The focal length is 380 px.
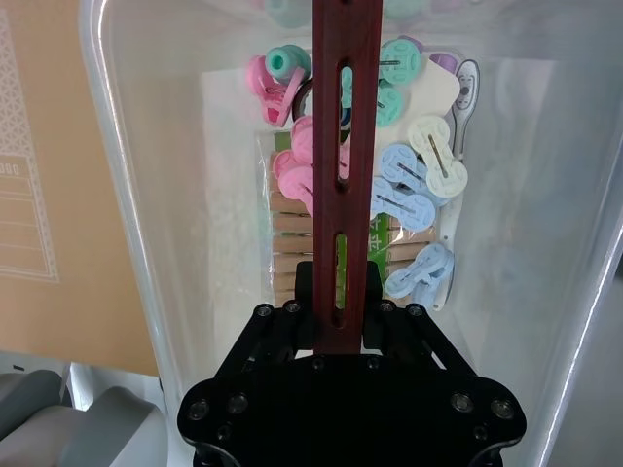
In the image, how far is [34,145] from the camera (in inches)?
17.79

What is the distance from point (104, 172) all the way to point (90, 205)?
51mm

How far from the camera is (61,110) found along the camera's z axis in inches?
17.00

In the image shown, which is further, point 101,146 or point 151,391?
point 151,391

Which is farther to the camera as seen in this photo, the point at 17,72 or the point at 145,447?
the point at 145,447

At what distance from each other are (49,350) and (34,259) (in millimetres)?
148

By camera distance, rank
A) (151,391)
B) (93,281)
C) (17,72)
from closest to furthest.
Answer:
(17,72), (93,281), (151,391)

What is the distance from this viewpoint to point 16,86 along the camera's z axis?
16.93 inches

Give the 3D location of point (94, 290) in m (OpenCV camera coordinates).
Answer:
(-0.289, 0.075, 0.510)

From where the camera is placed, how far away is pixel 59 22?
0.40 meters

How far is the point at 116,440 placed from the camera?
54.2 centimetres

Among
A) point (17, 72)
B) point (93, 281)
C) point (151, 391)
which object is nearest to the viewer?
point (17, 72)

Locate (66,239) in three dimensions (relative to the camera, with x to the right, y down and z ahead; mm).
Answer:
(-314, 7, 490)

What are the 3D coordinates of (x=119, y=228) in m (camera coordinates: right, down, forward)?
(-0.237, -0.008, 0.473)

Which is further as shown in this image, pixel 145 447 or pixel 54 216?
pixel 145 447

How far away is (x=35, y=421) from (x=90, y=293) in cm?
26.1

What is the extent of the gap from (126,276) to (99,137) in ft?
0.58

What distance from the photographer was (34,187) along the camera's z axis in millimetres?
471

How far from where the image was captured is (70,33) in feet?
1.31

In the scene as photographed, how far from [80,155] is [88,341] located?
0.874 feet

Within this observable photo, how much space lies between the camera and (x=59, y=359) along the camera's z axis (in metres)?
0.56

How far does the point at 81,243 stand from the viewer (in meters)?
0.49

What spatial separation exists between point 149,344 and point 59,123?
30.2 centimetres
